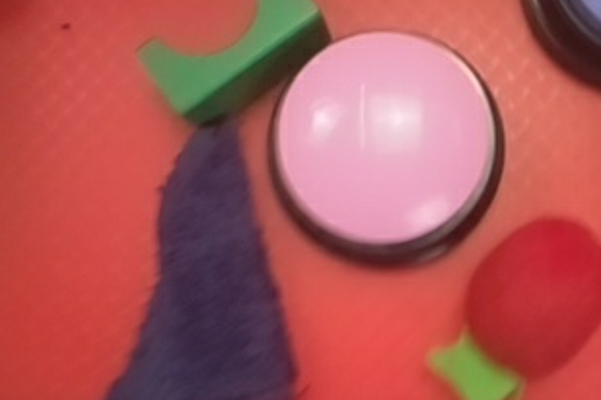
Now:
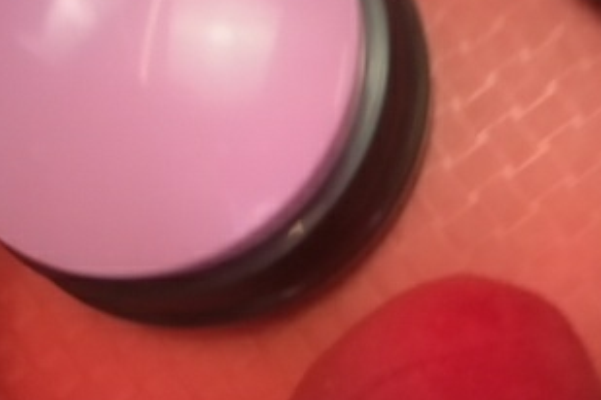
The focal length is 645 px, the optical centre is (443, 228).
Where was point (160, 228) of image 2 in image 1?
[415, 217]
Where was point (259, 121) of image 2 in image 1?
[449, 165]
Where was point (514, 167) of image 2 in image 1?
[545, 163]
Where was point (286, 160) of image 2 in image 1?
[463, 180]
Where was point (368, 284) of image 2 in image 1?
[485, 230]
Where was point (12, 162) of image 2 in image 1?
[342, 198]
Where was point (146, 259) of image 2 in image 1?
[411, 231]
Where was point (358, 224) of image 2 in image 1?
[485, 202]
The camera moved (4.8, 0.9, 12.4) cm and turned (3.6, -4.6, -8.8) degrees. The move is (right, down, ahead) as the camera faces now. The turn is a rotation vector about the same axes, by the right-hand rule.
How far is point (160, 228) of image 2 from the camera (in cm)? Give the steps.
Same point in image 1: (415, 217)
Lens distortion: small
Without the rotation = (415, 217) rotated by (-3.6, 4.6, 8.8) degrees = (466, 257)
Shift in x = 466 - 160 = 306 px
Pixels from centre = 466 - 443 = 23 px
Depth = (focal length · move right - pixels from centre · move ahead) / shift = (645 · 4.8 - 23 · 12.4) / 306 = (3096 - 285.2) / 306 = 2810.8 / 306 = 9.2 cm
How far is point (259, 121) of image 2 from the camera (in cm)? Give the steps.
Same point in image 1: (449, 165)
Lens distortion: small
Without the rotation = (449, 165) rotated by (-3.6, 4.6, 8.8) degrees = (507, 211)
Shift in x = 507 - 259 = 248 px
Pixels from centre = 507 - 443 = 64 px
Depth = (focal length · move right - pixels from centre · move ahead) / shift = (645 · 4.8 - 64 · 12.4) / 248 = (3096 - 793.6) / 248 = 2302.4 / 248 = 9.3 cm
